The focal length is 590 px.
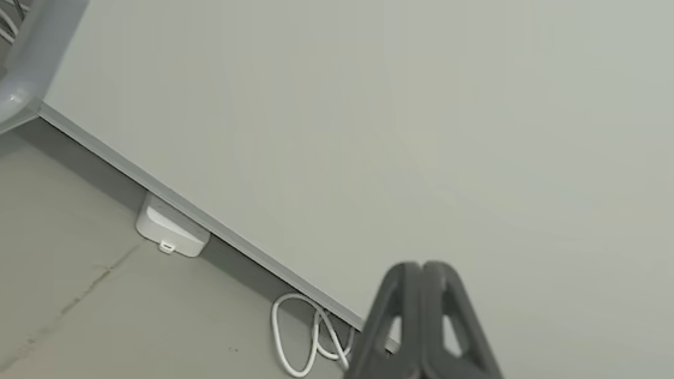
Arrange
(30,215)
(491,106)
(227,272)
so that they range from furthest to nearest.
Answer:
(227,272), (30,215), (491,106)

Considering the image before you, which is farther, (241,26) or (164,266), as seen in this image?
(164,266)

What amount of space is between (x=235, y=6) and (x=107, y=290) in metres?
0.37

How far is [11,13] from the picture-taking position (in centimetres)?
108.6

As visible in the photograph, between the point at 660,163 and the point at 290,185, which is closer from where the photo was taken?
the point at 660,163

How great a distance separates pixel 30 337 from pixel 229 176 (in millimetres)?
293

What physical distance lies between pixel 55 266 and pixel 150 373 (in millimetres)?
171

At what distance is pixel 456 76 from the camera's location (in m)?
0.69

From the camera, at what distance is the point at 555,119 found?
2.246 feet

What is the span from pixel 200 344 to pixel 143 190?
0.904 ft

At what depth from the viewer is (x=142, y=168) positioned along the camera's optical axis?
83.6cm

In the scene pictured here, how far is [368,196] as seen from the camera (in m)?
0.78

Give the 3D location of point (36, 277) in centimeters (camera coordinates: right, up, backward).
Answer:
(-33.6, -10.2, -72.0)

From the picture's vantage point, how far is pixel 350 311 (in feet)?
2.83

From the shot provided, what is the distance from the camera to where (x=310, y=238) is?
2.713 ft

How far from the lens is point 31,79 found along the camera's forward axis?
2.616ft

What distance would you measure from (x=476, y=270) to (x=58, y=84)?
589mm

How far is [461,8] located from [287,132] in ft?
0.86

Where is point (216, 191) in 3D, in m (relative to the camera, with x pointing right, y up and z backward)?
(-0.156, -0.004, -0.826)

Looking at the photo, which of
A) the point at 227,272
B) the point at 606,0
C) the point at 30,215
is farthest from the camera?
the point at 227,272

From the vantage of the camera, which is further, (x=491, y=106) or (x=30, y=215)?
(x=30, y=215)

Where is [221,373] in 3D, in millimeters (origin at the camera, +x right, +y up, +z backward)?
(-142, -232, -755)

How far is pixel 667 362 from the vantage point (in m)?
0.79
